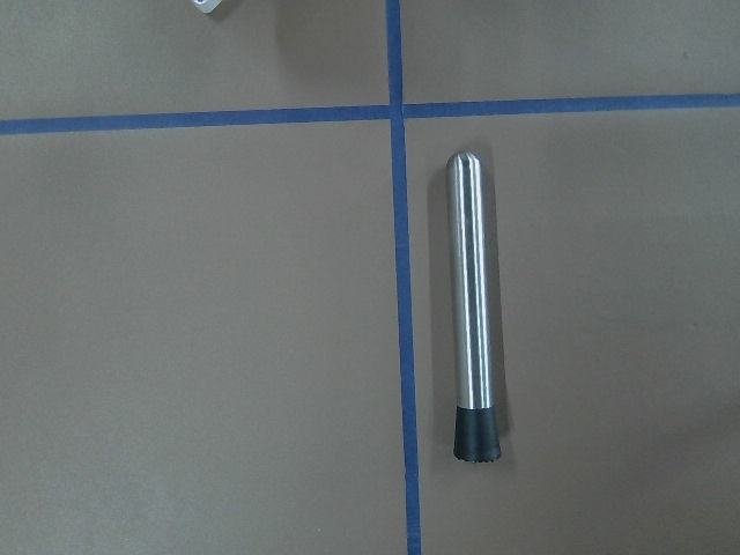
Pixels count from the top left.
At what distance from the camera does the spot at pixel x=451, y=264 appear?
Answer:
Approximately 37.4 cm.
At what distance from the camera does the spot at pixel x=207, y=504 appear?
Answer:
Approximately 38.1 cm.
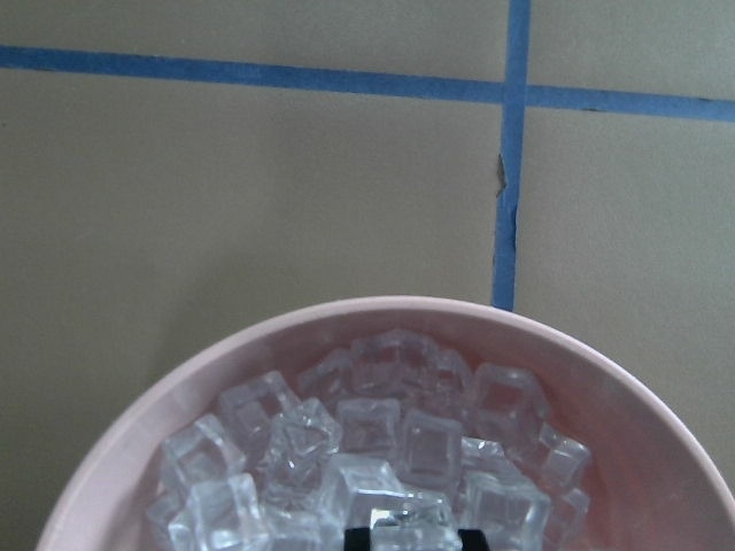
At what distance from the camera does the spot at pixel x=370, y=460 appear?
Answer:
Approximately 18.0 cm.
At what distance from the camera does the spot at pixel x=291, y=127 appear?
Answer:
Approximately 24.2 cm.
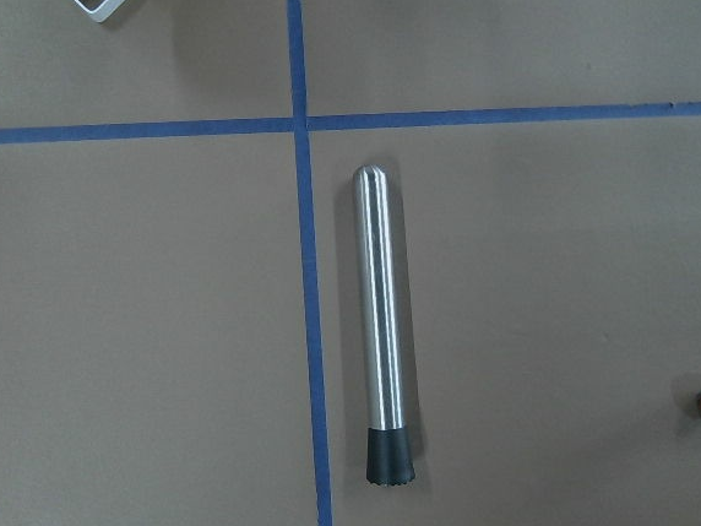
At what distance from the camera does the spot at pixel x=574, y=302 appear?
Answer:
Approximately 40.5 cm.
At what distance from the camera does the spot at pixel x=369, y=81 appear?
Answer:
Approximately 39.3 cm.
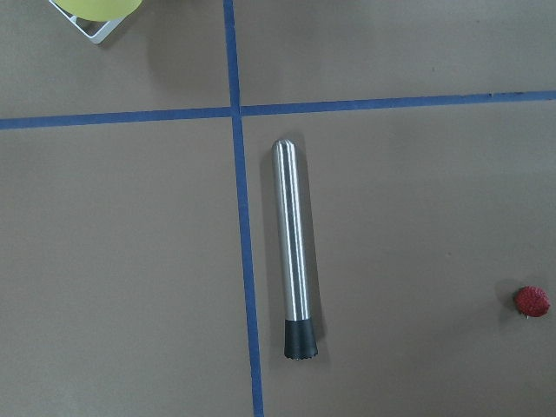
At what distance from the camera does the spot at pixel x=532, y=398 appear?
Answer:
Approximately 42.0 cm.
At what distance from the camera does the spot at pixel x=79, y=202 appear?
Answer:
Approximately 38.5 cm.
